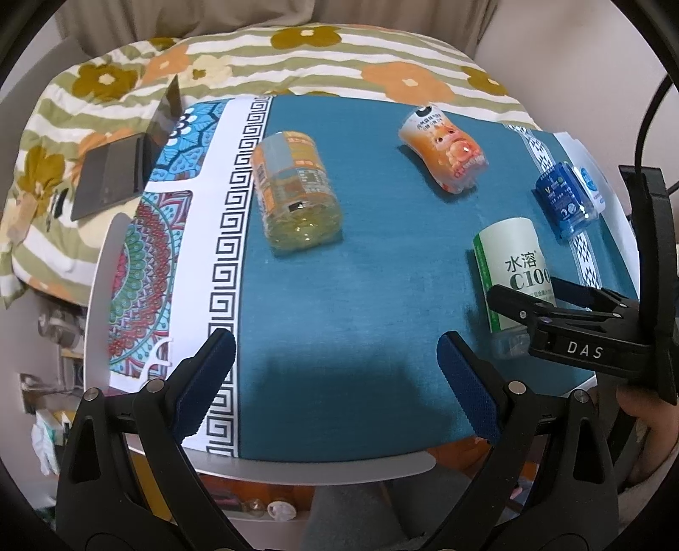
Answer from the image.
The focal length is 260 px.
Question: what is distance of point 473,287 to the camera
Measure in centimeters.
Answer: Roughly 21.3 cm

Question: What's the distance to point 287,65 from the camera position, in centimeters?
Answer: Roughly 63.2 cm

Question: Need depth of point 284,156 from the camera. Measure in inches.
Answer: Roughly 7.0 in

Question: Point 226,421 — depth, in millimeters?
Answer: Roughly 155 mm

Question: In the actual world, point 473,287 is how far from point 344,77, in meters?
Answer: Roughly 0.688 m

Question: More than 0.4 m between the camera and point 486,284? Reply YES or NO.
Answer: NO

